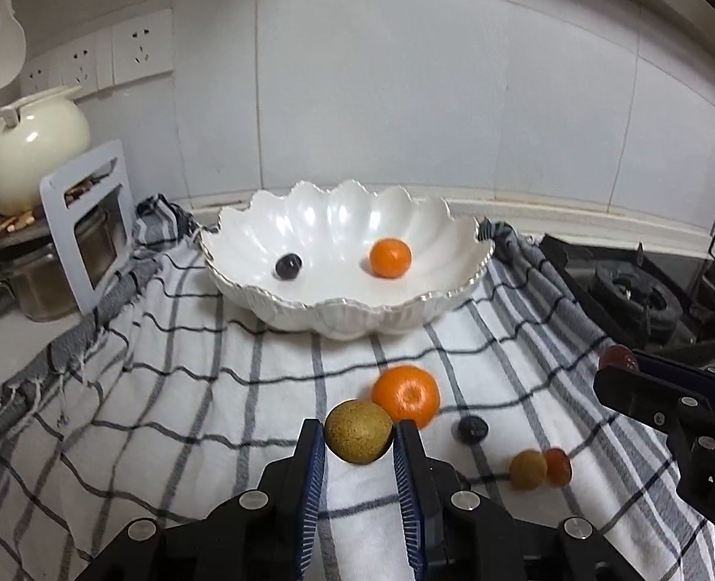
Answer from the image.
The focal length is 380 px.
Need to know how much deeper the surface at column 292, row 274 is than the surface at column 336, row 400.
About 0.117m
Okay, how far behind the surface at column 281, row 417 does the surface at column 372, row 192 sit?
About 0.263m
Depth reading at the steel pot at pixel column 40, row 286?
About 0.308m
Is the surface at column 417, row 324 in excess of 0.5m from the lens?
No
Could you work out the distance between the surface at column 336, row 400 and the steel pot at pixel column 40, row 286?
About 0.354m
Does the surface at column 636, row 294 or the surface at column 216, row 109 sit farther from the camera?
The surface at column 216, row 109
